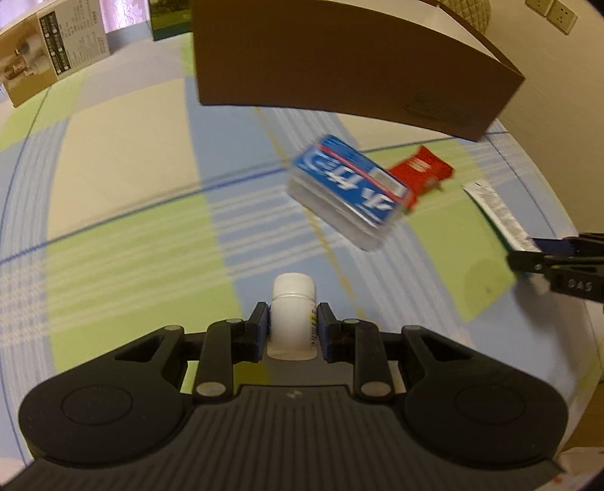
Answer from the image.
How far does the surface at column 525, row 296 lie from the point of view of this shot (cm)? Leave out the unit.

20.1

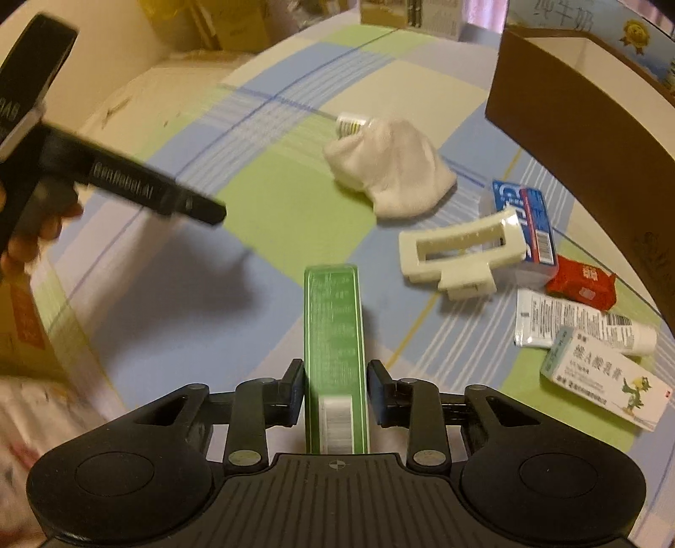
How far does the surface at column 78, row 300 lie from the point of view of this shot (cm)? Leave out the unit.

25.6

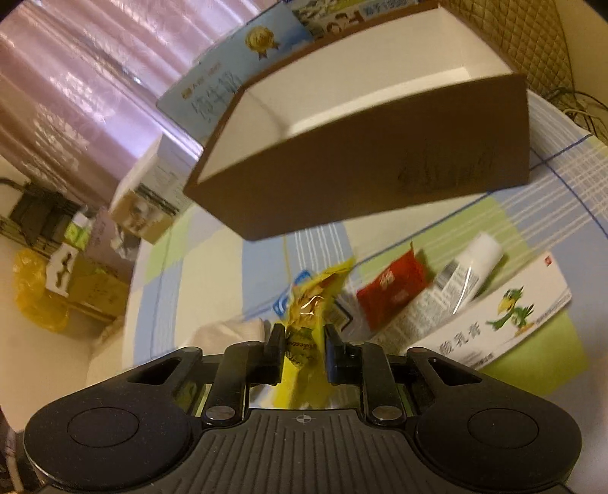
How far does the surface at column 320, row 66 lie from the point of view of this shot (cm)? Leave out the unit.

35.2

